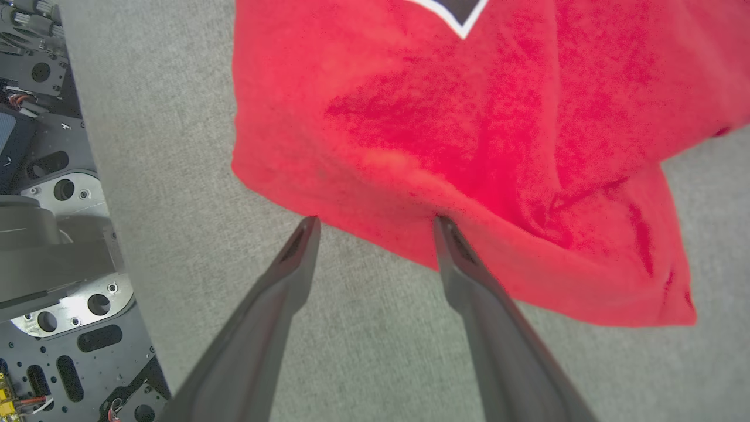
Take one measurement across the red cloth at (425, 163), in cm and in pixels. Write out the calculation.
Real size ≈ 17.7 cm
Endpoints: (232, 163), (658, 163)
Size in the image = 658 − 232 = 426 px
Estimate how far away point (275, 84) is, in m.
0.10
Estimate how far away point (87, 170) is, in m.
0.35
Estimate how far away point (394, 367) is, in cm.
12.7
